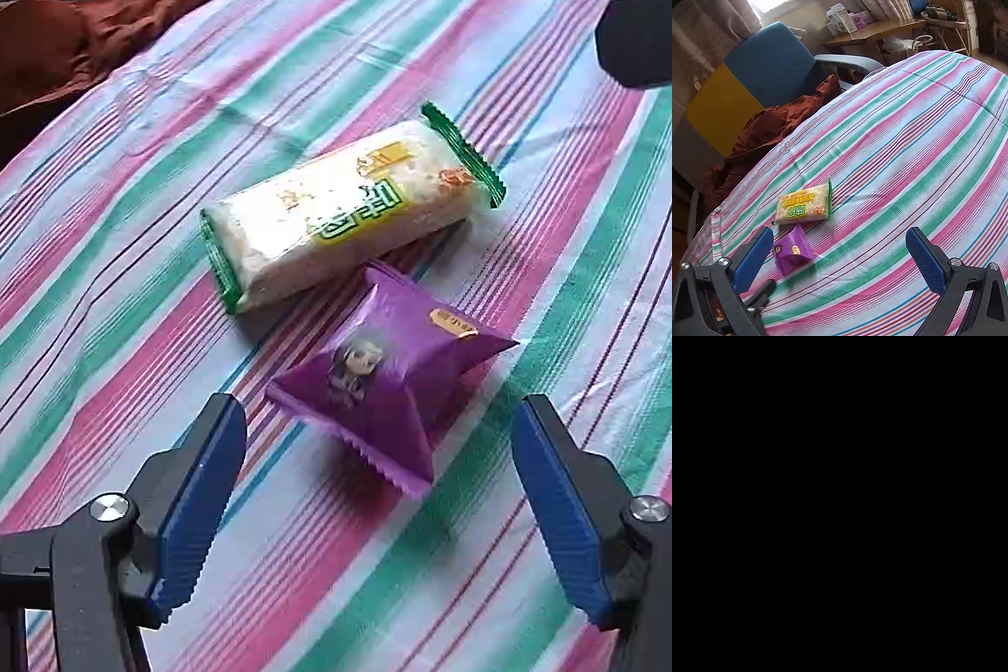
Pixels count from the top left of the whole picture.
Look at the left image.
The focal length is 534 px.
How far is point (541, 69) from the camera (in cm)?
24.5
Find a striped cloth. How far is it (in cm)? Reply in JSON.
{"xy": [649, 263], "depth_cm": 18.3}
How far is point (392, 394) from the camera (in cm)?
14.0
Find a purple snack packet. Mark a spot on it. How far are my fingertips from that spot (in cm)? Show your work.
Where the fingertips would meet: at (376, 400), depth: about 13.1 cm
Purple snack packet: at (390, 377), depth: about 14.1 cm
Ahead = object depth - fingertip depth = 14.1 - 13.1 = 1.0 cm
Right of the fingertips: about 0.4 cm
Down from the fingertips: about -0.4 cm
Distance = sqrt(ahead^2 + right^2 + down^2) = sqrt(1.0^2 + 0.4^2 + (-0.4)^2) = 1.1 cm
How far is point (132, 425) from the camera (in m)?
0.17
